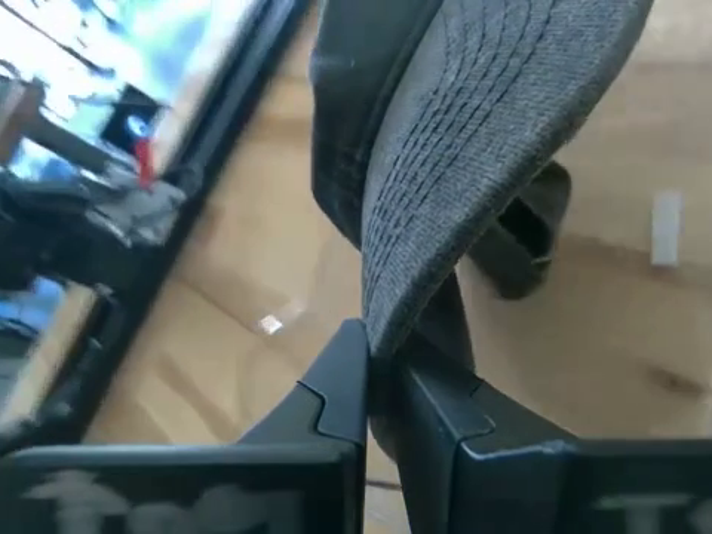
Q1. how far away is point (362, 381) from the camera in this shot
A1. About 0.076 m.

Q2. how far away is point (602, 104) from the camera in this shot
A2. About 0.247 m.

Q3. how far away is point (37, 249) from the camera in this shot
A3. About 0.343 m.

